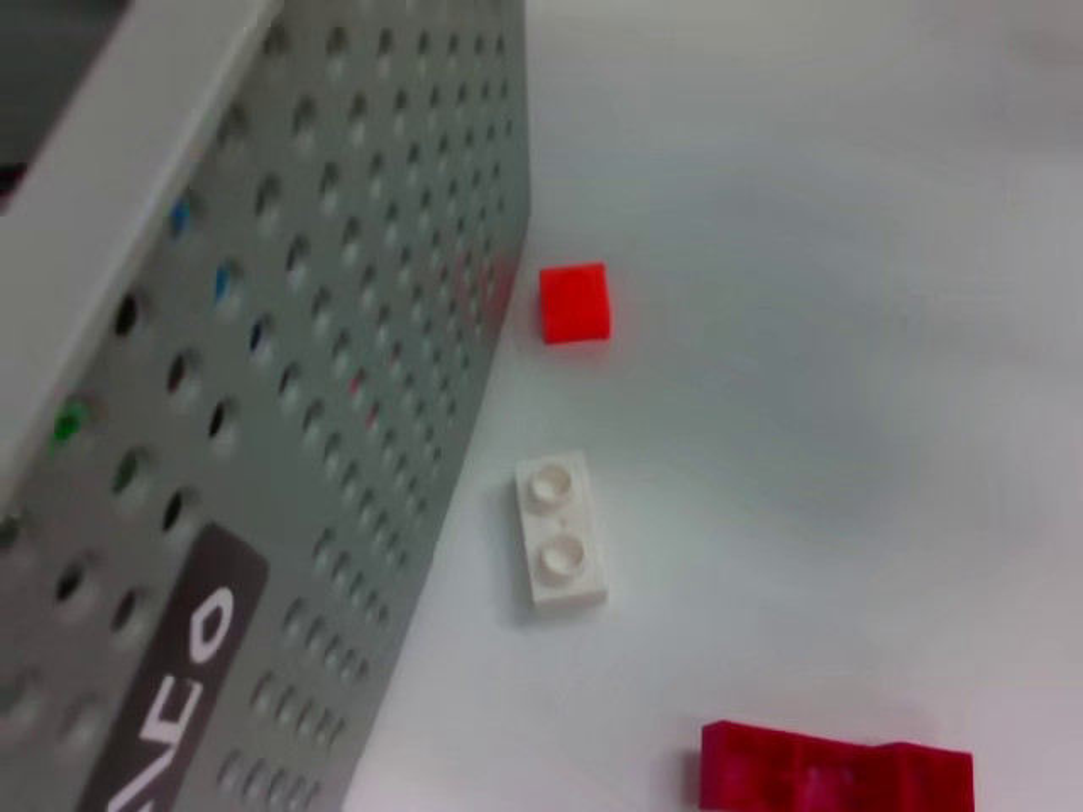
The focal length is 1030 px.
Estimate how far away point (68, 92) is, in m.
0.28
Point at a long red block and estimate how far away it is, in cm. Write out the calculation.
Position in the image: (757, 768)
Edges: (701, 767), (972, 767)
Apparent span = 972 − 701 = 271 px
Physical span ≈ 5.0 cm
Distance from the camera = focal length × physical span ÷ apparent span = 1030 × 5.0 ÷ 271 = 19.0 cm
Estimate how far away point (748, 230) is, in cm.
25.8
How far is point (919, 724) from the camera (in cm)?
20.6
